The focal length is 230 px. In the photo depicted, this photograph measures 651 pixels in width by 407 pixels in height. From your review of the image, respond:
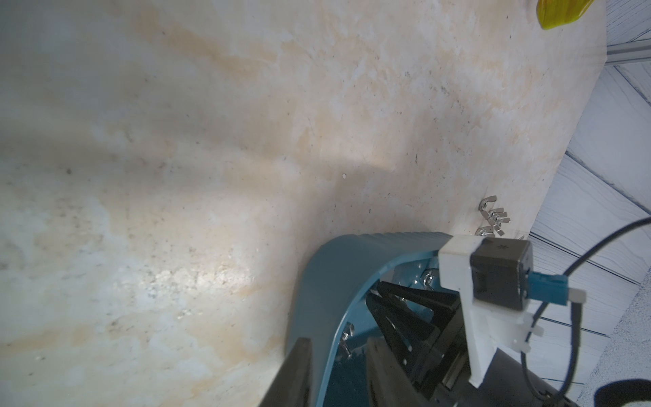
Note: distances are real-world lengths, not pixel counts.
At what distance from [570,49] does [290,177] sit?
53.0 cm

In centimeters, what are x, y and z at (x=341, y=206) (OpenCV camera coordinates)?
(0.8, -0.5, 18.5)

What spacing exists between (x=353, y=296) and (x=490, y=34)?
28.2 centimetres

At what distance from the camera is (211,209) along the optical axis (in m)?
0.129

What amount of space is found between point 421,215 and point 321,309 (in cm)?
16.9

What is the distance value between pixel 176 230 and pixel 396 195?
181 mm

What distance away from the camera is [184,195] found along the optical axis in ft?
0.389

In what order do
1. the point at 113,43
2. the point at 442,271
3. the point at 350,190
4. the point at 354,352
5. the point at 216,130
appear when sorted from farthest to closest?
the point at 354,352
the point at 350,190
the point at 442,271
the point at 216,130
the point at 113,43

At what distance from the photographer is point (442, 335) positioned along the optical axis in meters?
0.172

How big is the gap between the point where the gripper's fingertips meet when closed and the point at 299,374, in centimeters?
2.8

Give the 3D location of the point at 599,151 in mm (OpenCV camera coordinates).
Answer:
(646, -142, 548)

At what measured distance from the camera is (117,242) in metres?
0.108

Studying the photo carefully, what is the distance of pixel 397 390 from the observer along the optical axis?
6.2 cm

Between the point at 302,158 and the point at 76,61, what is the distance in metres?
0.103

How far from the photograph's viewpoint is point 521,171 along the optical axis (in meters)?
0.416

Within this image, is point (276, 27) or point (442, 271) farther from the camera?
point (442, 271)

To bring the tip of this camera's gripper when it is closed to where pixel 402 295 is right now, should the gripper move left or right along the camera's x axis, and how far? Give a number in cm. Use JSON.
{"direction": "right", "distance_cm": 6.7}

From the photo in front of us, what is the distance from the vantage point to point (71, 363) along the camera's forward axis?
0.112 meters

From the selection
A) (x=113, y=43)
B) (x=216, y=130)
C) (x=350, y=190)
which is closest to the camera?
(x=113, y=43)

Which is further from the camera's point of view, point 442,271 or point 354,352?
point 354,352

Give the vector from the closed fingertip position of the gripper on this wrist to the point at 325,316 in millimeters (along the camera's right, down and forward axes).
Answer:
(-4, 9, 44)

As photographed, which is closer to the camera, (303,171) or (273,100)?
(273,100)

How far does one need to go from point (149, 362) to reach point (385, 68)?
0.779ft

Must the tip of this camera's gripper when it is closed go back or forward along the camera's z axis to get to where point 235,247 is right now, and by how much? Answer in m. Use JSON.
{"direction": "forward", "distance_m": 0.048}

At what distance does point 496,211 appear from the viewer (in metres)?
0.390

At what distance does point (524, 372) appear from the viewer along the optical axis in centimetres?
15.8

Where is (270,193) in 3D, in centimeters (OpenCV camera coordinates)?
(-3.9, -1.1, 14.6)
